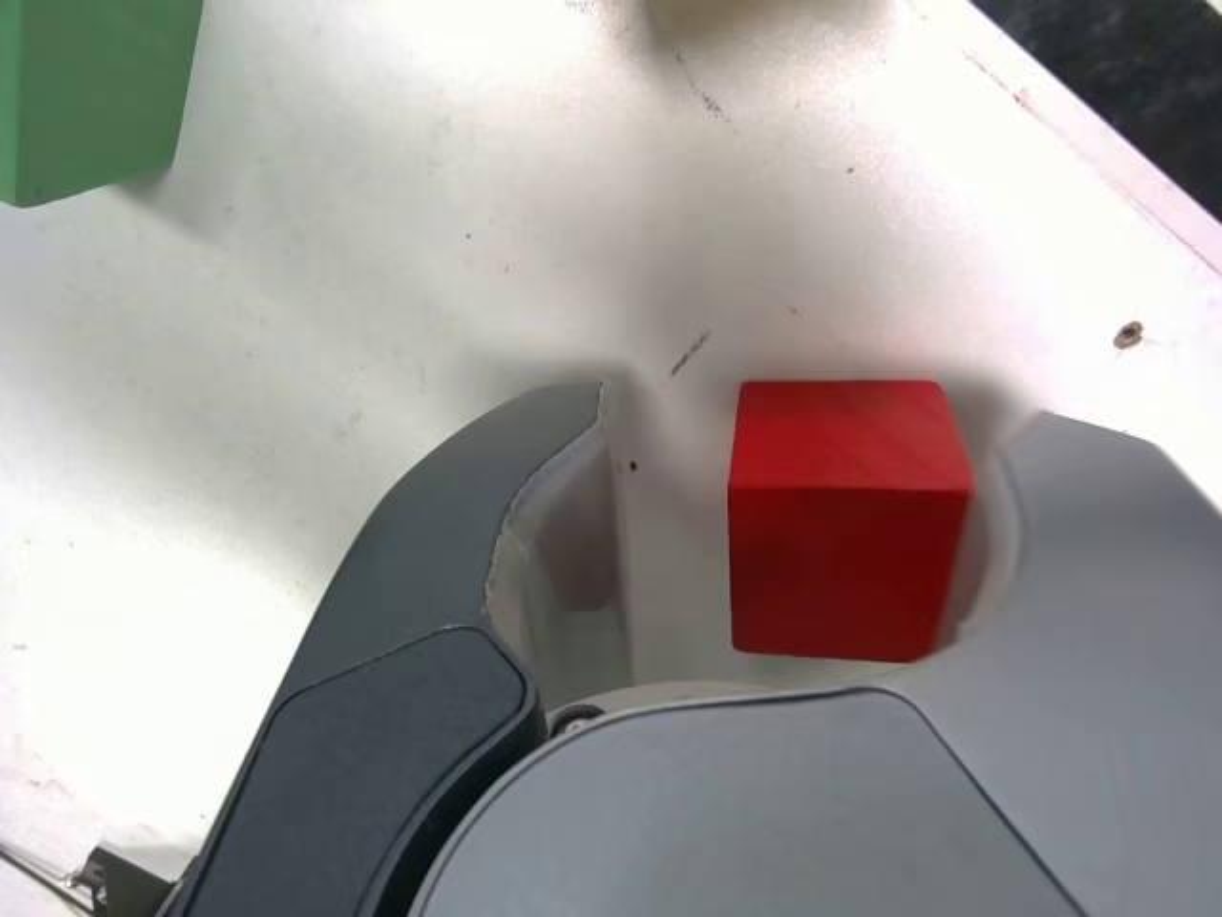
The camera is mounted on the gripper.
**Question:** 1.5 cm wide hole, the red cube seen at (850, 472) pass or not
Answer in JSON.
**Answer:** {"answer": false}

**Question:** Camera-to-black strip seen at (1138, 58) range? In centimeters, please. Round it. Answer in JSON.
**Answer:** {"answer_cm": 12}

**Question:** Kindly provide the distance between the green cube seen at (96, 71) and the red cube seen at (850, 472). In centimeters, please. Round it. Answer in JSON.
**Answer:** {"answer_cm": 14}

